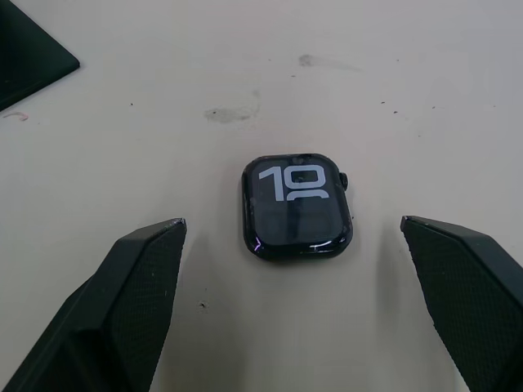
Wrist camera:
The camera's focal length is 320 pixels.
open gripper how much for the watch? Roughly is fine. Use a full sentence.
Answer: The watch has a width of 3 centimeters.
